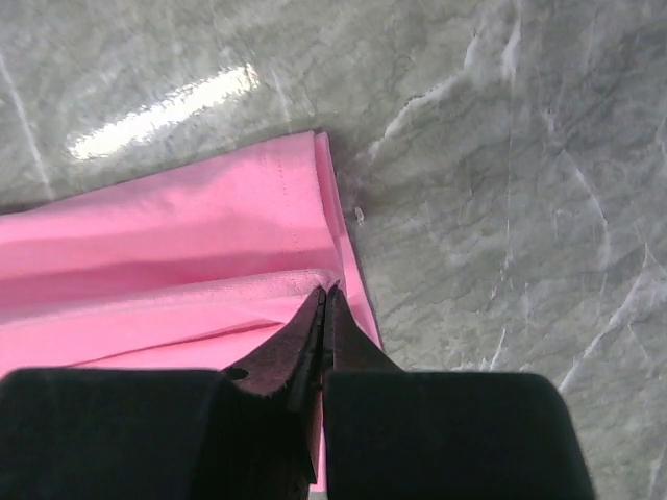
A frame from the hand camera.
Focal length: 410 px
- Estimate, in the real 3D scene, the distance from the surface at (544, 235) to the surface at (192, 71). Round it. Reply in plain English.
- Straight-line distance, the surface at (544, 235) to the surface at (192, 71): 18 cm.
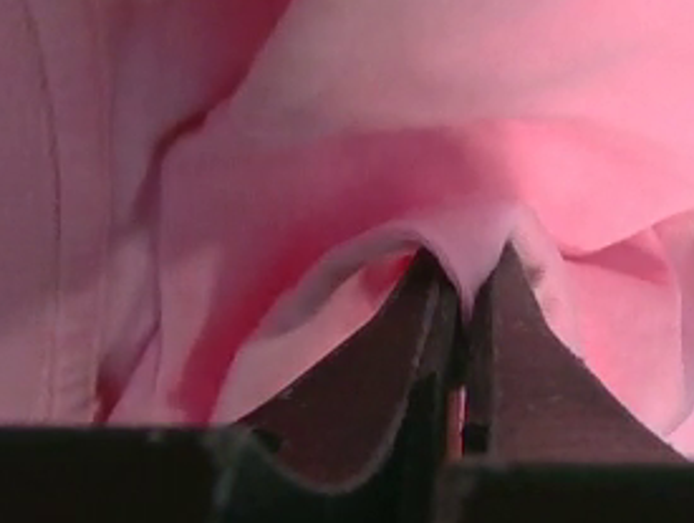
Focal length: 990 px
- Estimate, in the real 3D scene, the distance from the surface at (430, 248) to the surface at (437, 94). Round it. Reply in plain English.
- Straight-line distance, the surface at (430, 248) to the surface at (437, 94): 2 cm.
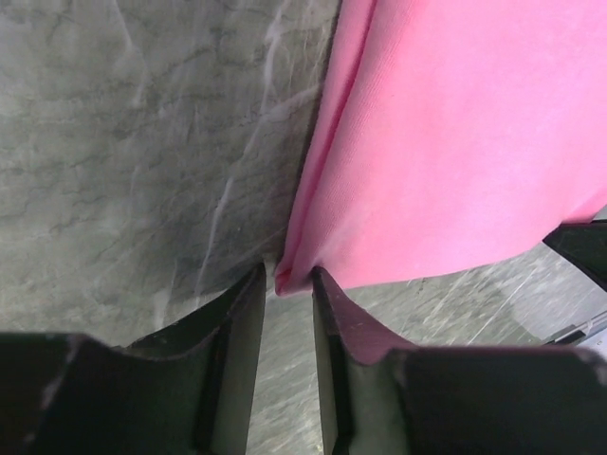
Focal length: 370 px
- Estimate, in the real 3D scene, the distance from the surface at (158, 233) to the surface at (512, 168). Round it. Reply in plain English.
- Straight-line distance, the surface at (158, 233) to the surface at (512, 168): 15 cm.
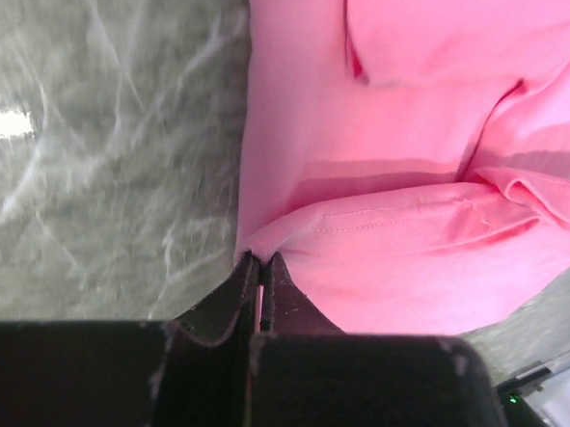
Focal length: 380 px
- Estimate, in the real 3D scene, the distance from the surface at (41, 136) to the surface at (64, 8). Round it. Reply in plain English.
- Straight-line distance, the surface at (41, 136) to the surface at (64, 8): 4 cm.
